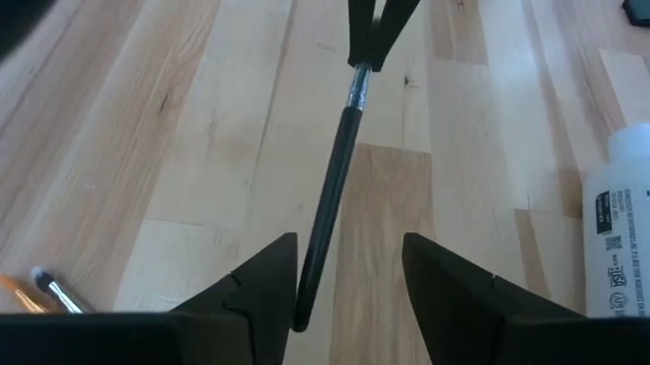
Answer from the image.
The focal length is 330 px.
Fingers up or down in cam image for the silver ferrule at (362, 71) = Up.
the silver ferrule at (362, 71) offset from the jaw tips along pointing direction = 4.7cm.
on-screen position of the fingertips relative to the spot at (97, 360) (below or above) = Above.
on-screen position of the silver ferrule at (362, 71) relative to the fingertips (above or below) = Above.
